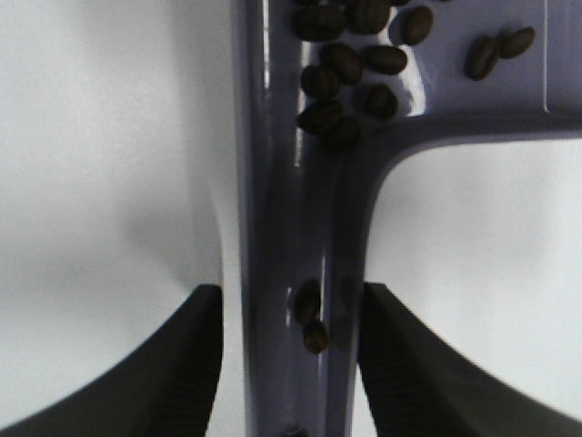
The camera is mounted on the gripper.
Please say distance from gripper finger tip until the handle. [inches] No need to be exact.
1 in.
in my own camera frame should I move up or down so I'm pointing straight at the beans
Up.
